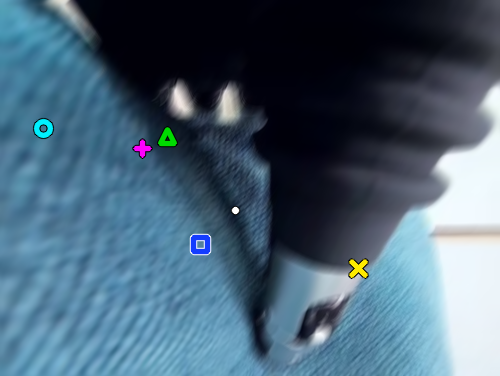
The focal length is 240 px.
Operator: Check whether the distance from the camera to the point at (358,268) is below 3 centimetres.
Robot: No.
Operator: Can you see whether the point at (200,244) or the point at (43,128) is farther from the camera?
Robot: The point at (200,244).
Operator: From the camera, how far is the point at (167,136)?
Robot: ~7.8 centimetres.
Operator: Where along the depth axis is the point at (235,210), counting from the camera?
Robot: ~9.2 centimetres.
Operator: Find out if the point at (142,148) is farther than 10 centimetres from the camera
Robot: No.
